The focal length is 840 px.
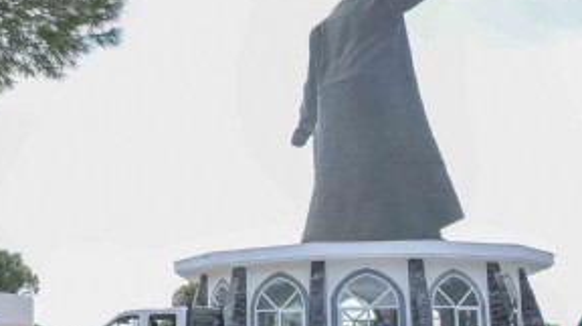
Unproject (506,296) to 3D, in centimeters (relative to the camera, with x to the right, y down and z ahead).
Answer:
(653, 414, 2670)

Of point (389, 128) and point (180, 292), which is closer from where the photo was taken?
point (389, 128)

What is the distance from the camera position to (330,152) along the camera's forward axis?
29668mm

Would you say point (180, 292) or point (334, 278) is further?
point (180, 292)

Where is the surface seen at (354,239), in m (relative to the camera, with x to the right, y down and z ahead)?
(2.06, 2.57, 28.21)

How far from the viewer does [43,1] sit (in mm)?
5039

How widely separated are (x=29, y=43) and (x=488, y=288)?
23.3 meters

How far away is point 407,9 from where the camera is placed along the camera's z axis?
29279 millimetres

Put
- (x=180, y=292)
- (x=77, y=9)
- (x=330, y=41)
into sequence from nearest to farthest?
(x=77, y=9) → (x=330, y=41) → (x=180, y=292)

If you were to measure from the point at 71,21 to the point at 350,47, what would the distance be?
2523cm

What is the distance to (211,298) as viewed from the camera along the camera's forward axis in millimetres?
28268

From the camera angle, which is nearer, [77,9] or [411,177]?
[77,9]

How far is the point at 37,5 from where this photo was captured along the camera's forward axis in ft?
16.5

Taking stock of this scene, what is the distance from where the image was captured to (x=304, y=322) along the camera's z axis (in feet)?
84.3

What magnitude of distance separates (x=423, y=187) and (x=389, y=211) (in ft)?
5.11

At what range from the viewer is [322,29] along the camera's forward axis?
31.3 meters

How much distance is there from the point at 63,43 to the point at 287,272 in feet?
70.6

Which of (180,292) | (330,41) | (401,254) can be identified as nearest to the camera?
(401,254)

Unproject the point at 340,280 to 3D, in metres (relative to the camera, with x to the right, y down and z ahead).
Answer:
(1.48, 3.58, 25.76)

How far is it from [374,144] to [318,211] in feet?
9.76

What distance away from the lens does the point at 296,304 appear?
1026 inches

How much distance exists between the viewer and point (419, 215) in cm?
2829

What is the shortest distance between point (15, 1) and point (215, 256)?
896 inches
